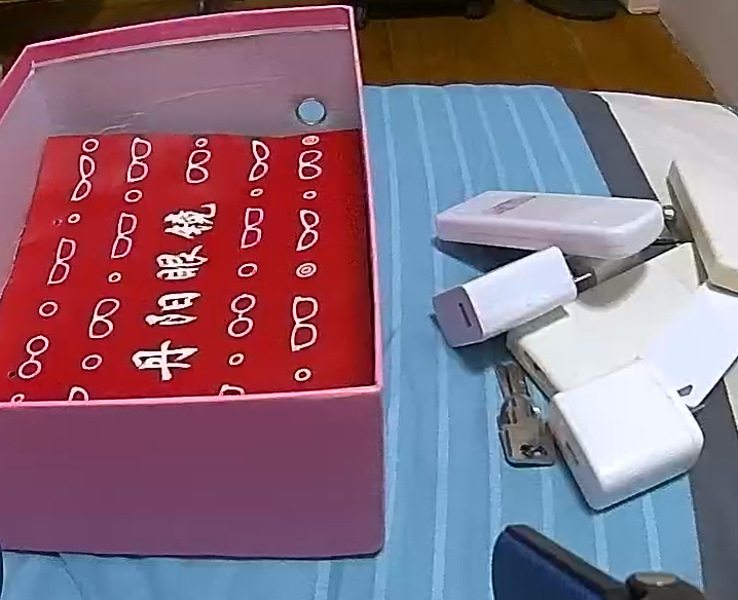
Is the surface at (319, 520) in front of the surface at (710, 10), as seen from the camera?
Yes.

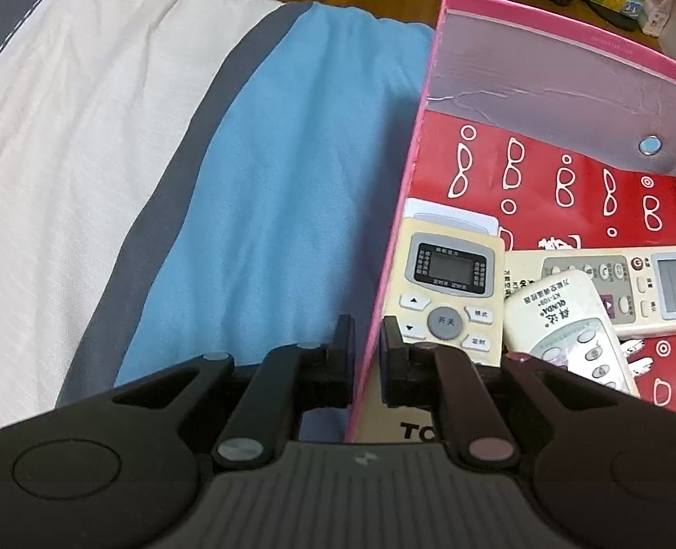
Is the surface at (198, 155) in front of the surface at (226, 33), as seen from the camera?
Yes.

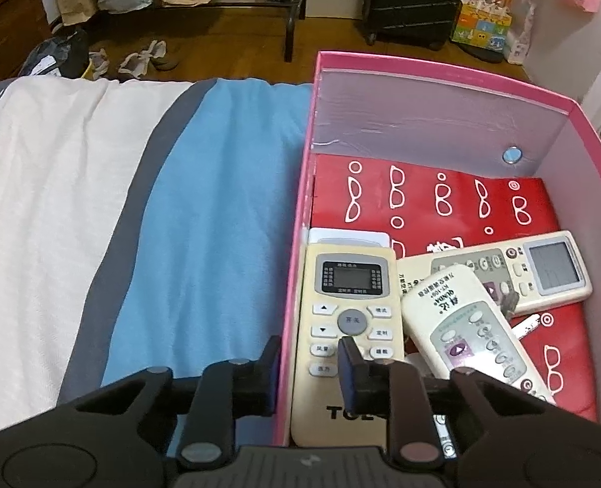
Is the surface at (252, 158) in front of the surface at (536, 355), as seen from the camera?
No.

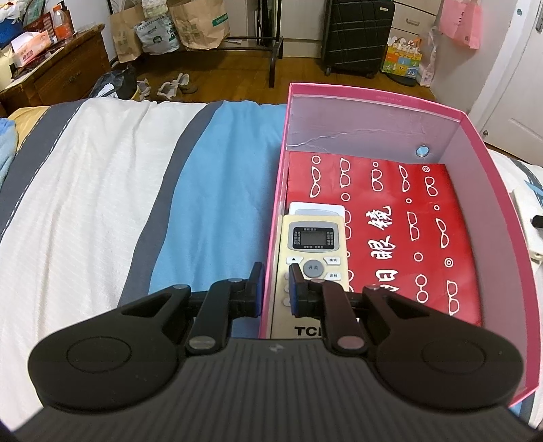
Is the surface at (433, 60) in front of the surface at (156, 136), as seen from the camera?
No.

